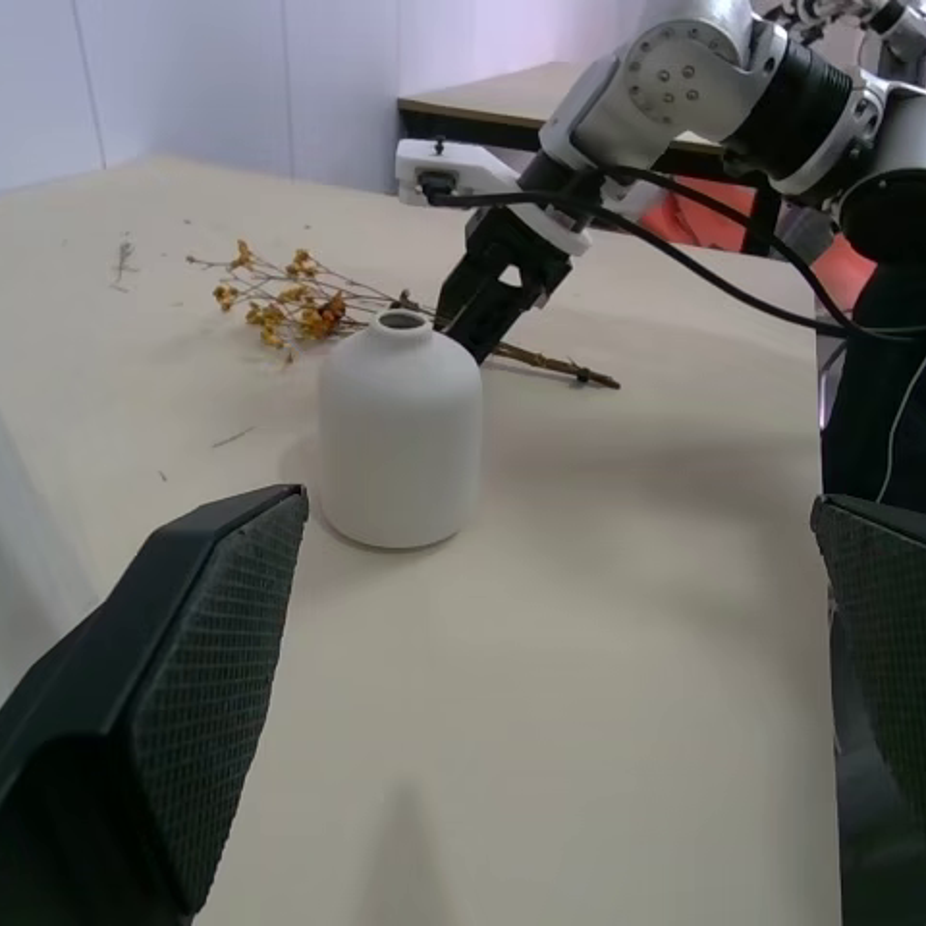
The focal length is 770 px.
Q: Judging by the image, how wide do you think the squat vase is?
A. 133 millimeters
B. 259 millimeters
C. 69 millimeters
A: C
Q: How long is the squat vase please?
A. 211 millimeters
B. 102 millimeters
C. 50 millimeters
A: B
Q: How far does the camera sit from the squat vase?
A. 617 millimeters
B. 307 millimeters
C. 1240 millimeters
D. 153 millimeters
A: B
